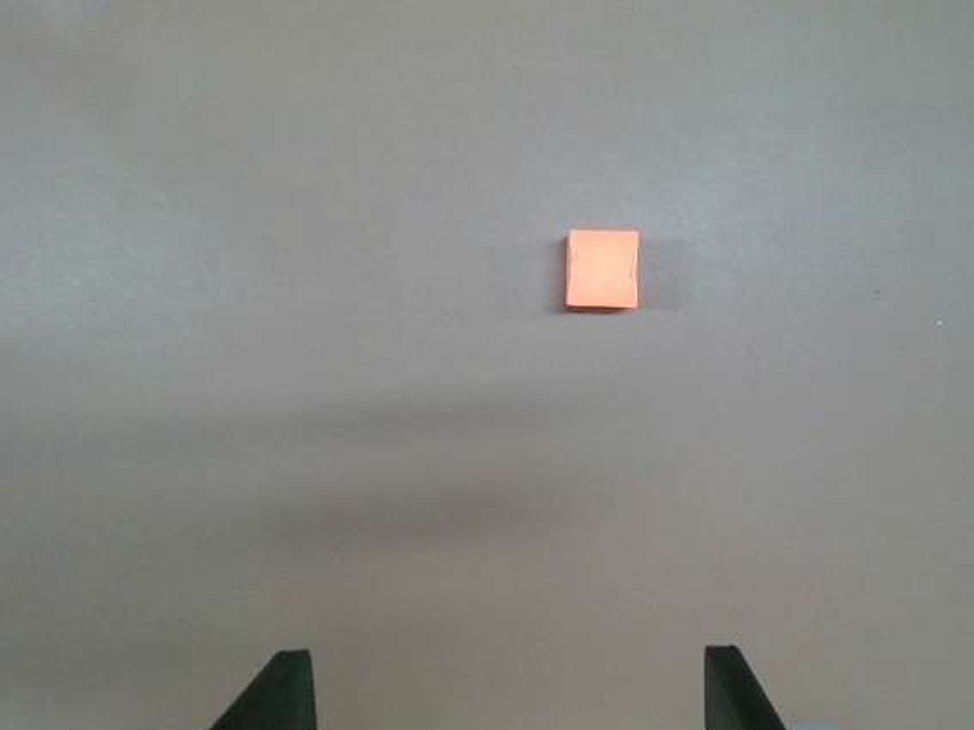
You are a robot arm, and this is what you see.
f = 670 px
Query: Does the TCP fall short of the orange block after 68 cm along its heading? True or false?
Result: False.
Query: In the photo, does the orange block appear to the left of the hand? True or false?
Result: False.
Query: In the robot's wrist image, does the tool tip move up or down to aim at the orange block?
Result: up
